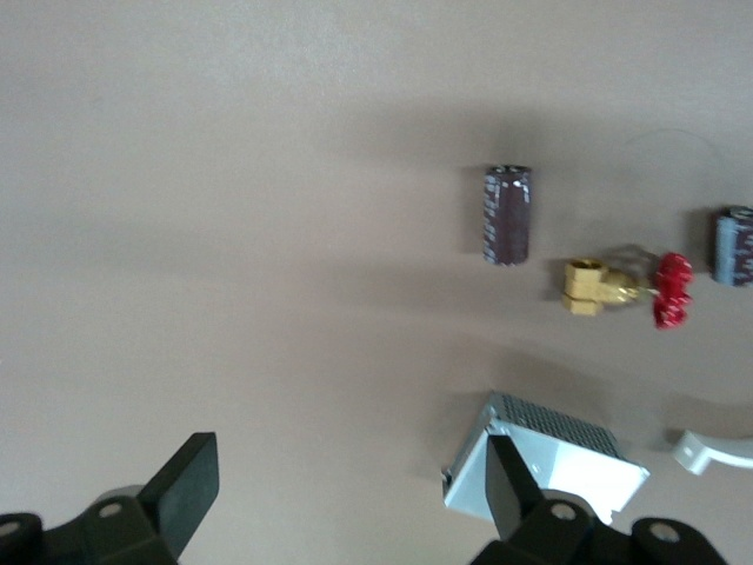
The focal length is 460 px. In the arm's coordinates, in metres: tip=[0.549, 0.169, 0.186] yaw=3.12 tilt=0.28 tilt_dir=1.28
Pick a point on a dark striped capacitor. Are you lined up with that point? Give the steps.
Dark striped capacitor: at (733, 258)
Going straight down, the gripper lands at: (385, 280)
Gap right in the image ~ 0.227 m
Gap up in the image ~ 0.027 m
Image right, in the arm's axes = (cos(yaw), sin(yaw)) = (cos(3.12), sin(3.12)) = (-1.000, 0.022)
Image up, in the arm's axes = (-sin(yaw), cos(yaw)) = (-0.022, -1.000)
Move = gap right * image right + gap up * image up = 0.227 * (-1.000, 0.022) + 0.027 * (-0.022, -1.000) = (-0.228, -0.022) m
Target = tip + move = (0.549, 0.169) + (-0.228, -0.022) = (0.321, 0.147) m
Distance to move = sqrt((-0.228)**2 + (-0.022)**2) = 0.229 m
Lined up (within 0.02 m)? 0.229 >= 0.02, so no
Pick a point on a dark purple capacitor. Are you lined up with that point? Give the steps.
Dark purple capacitor: at (508, 181)
Going straight down, the gripper lands at: (385, 280)
Gap right in the image ~ 0.081 m
Gap up in the image ~ 0.077 m
Image right, in the arm's axes = (cos(yaw), sin(yaw)) = (cos(3.12), sin(3.12)) = (-1.000, 0.022)
Image up, in the arm's axes = (-sin(yaw), cos(yaw)) = (-0.022, -1.000)
Move = gap right * image right + gap up * image up = 0.081 * (-1.000, 0.022) + 0.077 * (-0.022, -1.000) = (-0.083, -0.075) m
Target = tip + move = (0.549, 0.169) + (-0.083, -0.075) = (0.466, 0.094) m
Distance to move = sqrt((-0.083)**2 + (-0.075)**2) = 0.112 m
Lined up (within 0.02 m)? 0.112 >= 0.02, so no
